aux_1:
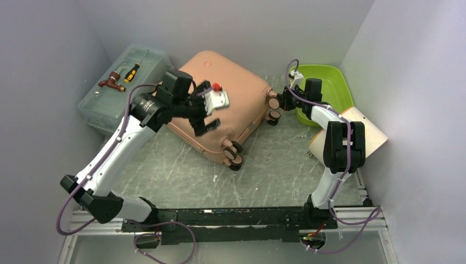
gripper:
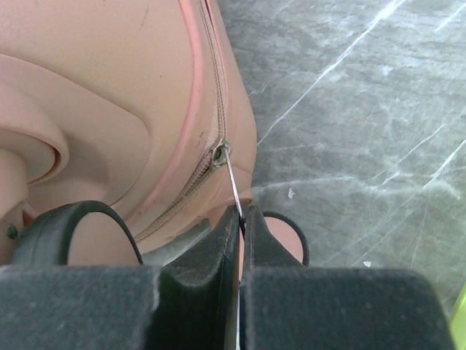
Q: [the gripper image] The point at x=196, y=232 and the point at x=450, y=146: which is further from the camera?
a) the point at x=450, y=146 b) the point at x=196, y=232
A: b)
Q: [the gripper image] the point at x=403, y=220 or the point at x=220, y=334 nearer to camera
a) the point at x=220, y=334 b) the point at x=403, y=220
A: a)
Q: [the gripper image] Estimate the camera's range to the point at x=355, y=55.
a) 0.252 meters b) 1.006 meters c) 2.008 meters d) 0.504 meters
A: a)
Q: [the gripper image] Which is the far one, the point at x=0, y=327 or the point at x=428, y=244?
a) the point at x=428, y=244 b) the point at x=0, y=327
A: a)
